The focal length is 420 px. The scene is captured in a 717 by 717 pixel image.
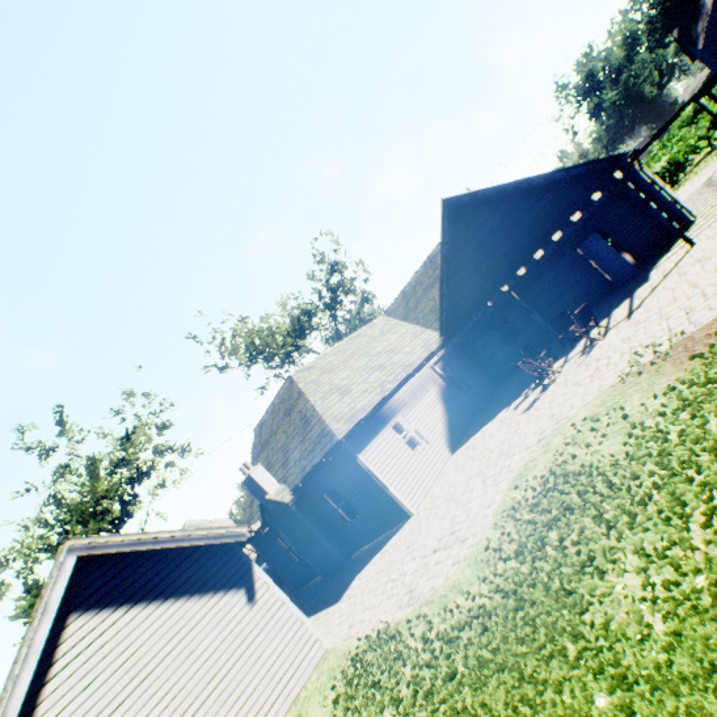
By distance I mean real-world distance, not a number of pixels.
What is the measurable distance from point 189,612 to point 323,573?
8802 mm

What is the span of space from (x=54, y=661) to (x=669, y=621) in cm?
971

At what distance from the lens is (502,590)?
568 centimetres

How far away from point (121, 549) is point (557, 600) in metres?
8.31

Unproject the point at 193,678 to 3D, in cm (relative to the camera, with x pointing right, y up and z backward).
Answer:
(-333, -649, -820)

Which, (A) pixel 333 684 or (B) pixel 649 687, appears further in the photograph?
(A) pixel 333 684

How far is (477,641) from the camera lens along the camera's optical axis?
5.25 metres

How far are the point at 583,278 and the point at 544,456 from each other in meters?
11.5

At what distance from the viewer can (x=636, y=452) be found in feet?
19.4

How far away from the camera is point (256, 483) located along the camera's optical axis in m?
16.7

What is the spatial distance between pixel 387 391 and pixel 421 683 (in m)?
11.3

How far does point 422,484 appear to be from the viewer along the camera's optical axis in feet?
47.4

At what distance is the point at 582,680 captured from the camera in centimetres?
360

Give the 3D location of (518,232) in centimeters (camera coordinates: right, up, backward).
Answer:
(683, 530, -1801)

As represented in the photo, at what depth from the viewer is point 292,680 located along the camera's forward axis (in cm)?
896

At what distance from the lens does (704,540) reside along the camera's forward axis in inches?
149

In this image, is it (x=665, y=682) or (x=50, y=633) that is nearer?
(x=665, y=682)

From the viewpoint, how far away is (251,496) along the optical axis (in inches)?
841

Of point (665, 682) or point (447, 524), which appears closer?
point (665, 682)

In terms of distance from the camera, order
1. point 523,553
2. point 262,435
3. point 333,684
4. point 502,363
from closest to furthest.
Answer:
1. point 523,553
2. point 333,684
3. point 502,363
4. point 262,435

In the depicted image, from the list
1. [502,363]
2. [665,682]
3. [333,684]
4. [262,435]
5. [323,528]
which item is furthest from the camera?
[262,435]

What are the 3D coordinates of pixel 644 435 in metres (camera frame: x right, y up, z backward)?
(4.31, -1.17, -6.14)

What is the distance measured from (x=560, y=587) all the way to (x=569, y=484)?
2377 millimetres
